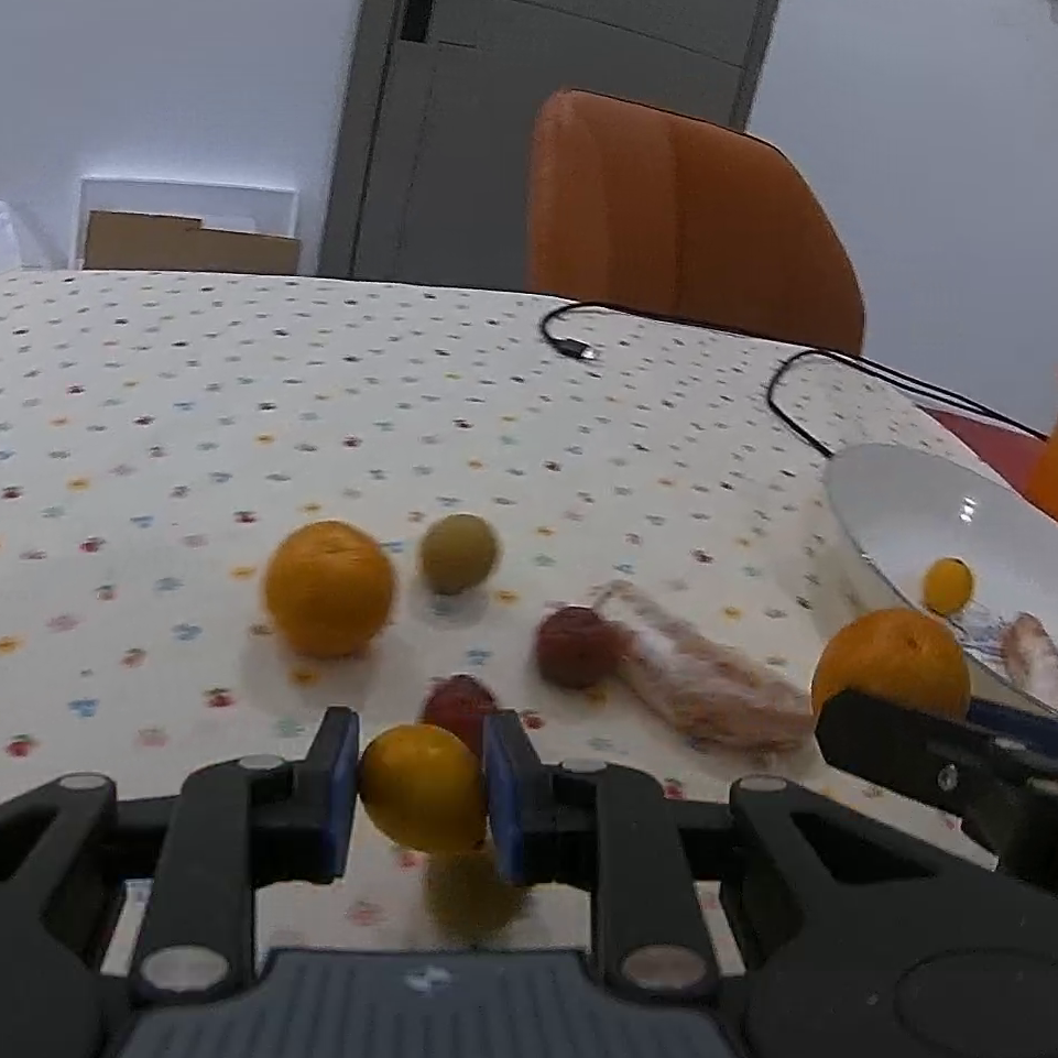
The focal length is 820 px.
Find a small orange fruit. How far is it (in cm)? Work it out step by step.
Position in the image: (420, 781)
Edge pixels: (422, 724), (422, 850)
Apparent span = 850 - 724 = 126 px
True span ≈ 2.1 cm
Depth = focal length * true span / apparent span = 820 * 2.1 / 126 = 13.7 cm
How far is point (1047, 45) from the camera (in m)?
0.777
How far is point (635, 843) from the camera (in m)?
0.081
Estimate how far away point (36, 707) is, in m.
0.200
